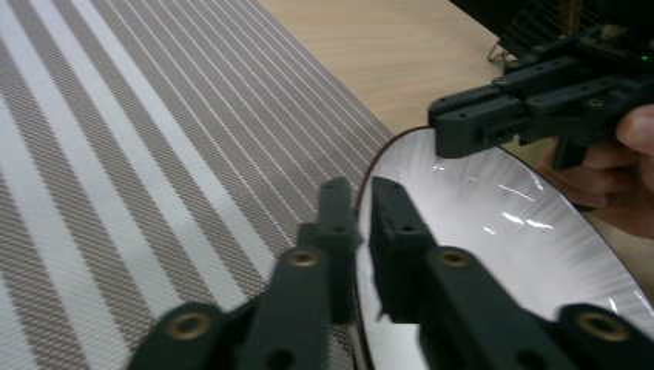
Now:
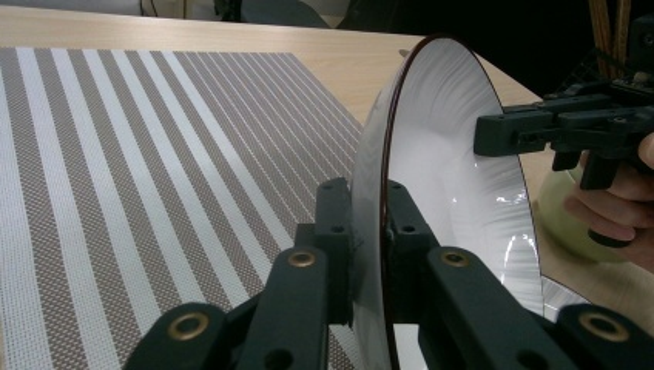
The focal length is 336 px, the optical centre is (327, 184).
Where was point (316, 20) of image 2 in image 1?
out of view
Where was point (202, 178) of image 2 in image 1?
[82, 91]
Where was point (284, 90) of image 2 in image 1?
[206, 0]
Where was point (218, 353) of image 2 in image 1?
on the gripper
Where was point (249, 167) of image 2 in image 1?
[152, 81]
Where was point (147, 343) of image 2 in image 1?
on the gripper
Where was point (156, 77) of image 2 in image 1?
out of view
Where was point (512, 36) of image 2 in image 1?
out of view
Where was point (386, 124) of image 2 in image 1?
moved
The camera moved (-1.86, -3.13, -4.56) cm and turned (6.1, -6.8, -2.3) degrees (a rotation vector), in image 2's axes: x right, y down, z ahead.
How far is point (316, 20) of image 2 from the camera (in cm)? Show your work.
Match in image 1: out of view, so can't triangulate
Depth ~ 121.0 cm
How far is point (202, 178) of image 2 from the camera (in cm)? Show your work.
Match in image 1: (82, 91)
Lens distortion: small
Corrected for the turn = (82, 91) rotated by (-6.1, 6.8, 2.3) degrees = (146, 126)
Disparity in x = 146 - 202 = -56 px
Pixels from centre = 146 - 327 = -181 px
Depth = (focal length * move right - pixels from centre * move ahead) / disparity = (336 * (-1.86) - (-181) * (-4.56)) / (-56) = (-624.96 - 825.36) / (-56) = -1450.32 / (-56) = 25.9 cm
